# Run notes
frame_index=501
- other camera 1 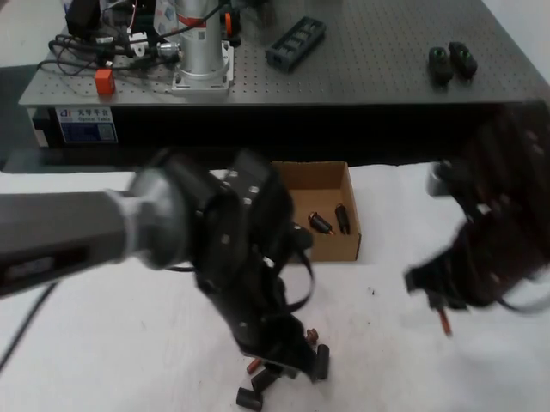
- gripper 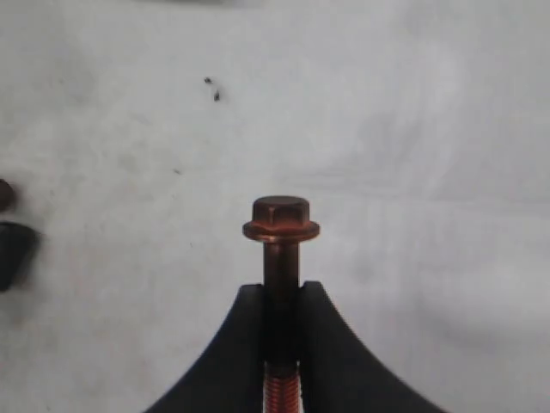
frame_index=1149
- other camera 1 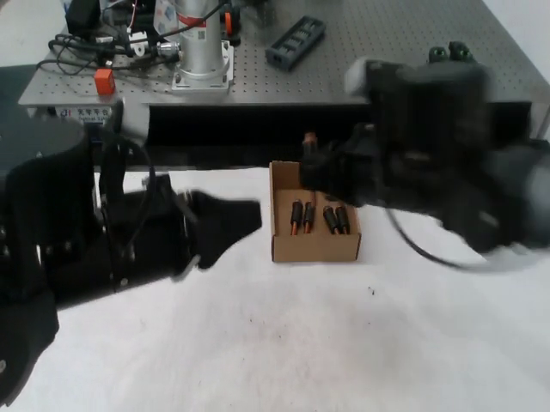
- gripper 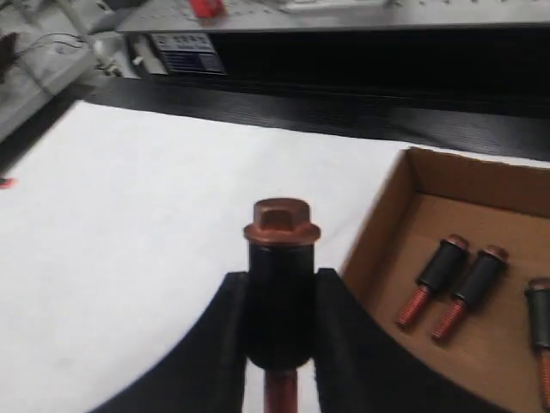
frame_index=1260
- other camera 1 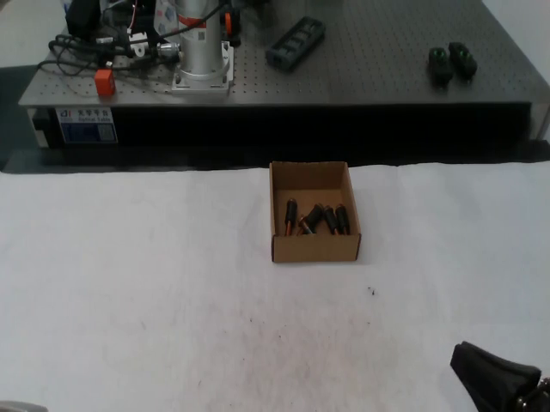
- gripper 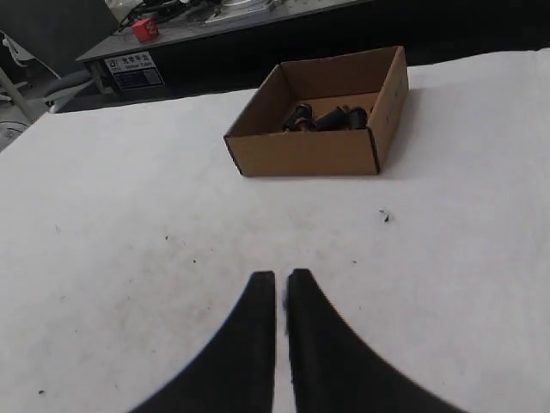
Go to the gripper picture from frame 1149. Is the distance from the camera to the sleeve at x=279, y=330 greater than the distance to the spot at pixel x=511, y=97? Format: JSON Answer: {"answer": false}
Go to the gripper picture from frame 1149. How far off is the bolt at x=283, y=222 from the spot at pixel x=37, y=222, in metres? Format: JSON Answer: {"answer_m": 0.669}
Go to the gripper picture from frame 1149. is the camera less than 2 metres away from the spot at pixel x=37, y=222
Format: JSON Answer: {"answer": true}
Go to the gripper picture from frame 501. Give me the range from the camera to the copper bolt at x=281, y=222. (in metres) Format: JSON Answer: {"answer_m": 0.100}
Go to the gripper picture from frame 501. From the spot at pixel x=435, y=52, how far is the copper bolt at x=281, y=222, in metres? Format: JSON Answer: {"answer_m": 0.160}
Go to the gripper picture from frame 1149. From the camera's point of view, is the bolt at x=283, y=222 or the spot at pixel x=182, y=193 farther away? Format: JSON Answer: {"answer": "spot at pixel x=182, y=193"}
